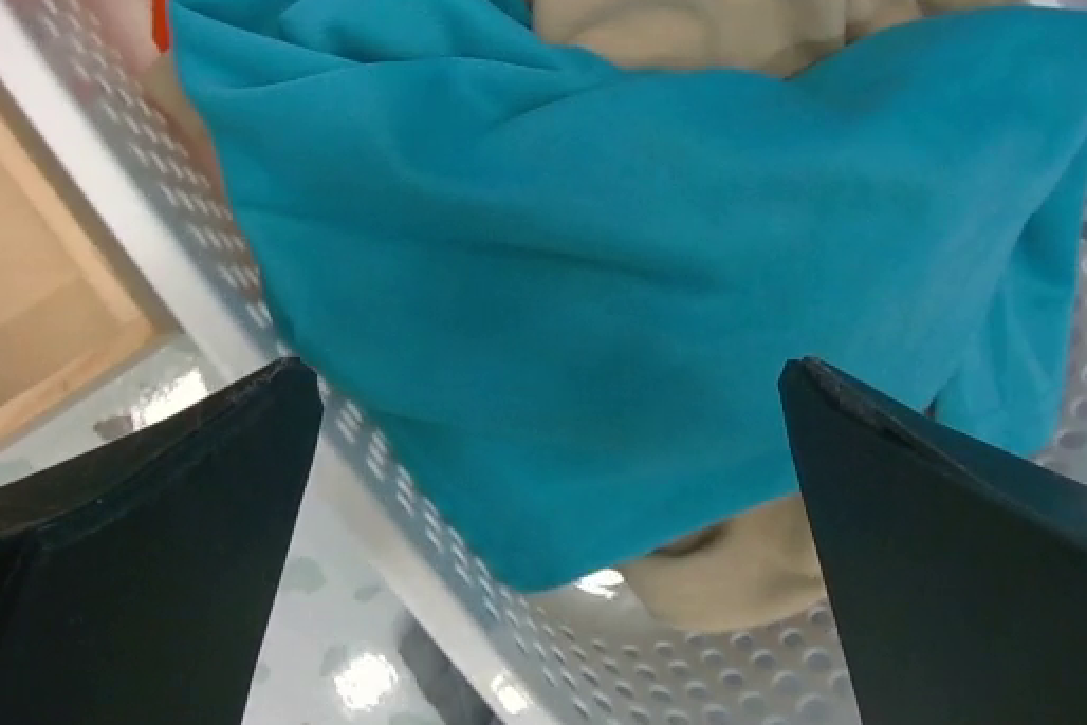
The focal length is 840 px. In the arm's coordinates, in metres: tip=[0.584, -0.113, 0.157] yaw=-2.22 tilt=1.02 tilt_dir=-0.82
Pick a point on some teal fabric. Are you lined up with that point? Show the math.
Teal fabric: at (559, 263)
Going straight down, the gripper lands at: (499, 377)
Offset right in the image ≈ 0.010 m
Offset up in the image ≈ 0.024 m
Image right, in the arm's axes = (cos(yaw), sin(yaw)) = (cos(-2.22), sin(-2.22)) = (-0.605, -0.797)
Image up, in the arm's axes = (-sin(yaw), cos(yaw)) = (0.797, -0.605)
Move = offset right · image right + offset up · image up = 0.010 · (-0.605, -0.797) + 0.024 · (0.797, -0.605) = (0.013, -0.022) m
Target = tip + move = (0.584, -0.113) + (0.013, -0.022) = (0.597, -0.135) m
Length of the move = √(0.013² + (-0.022)²) = 0.026 m
Lined up (within 0.02 m)? 0.026 ≥ 0.02, so no
